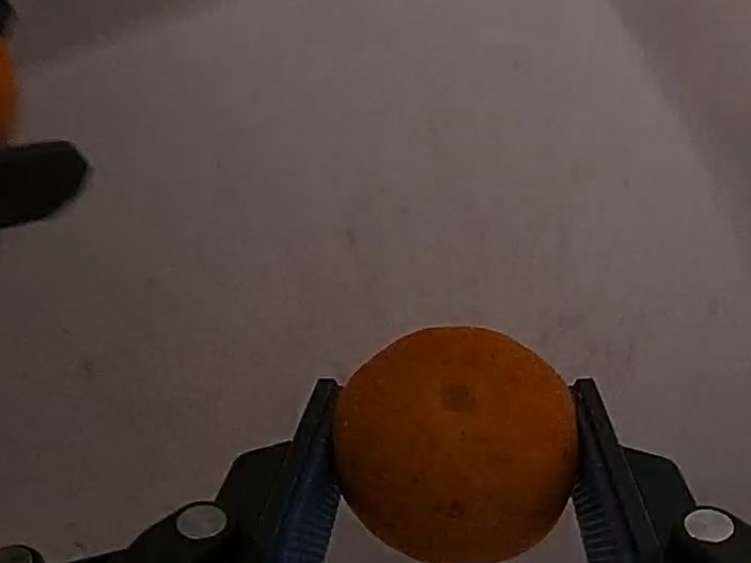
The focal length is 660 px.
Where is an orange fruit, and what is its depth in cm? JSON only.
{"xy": [454, 427], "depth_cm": 9.2}
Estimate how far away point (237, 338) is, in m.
0.179
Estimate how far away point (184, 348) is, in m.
0.177
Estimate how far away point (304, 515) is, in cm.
8.3
